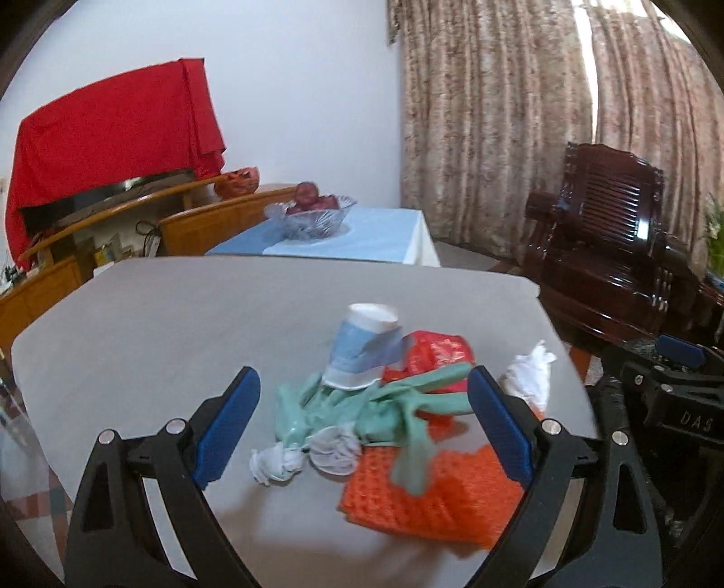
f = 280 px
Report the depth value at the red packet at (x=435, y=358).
26.1 centimetres
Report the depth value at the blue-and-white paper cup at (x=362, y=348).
24.1 centimetres
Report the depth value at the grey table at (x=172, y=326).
38.0 centimetres
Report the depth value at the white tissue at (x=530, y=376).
22.3 centimetres
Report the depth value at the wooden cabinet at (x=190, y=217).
106.2 centimetres
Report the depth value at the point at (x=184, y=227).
105.6 centimetres
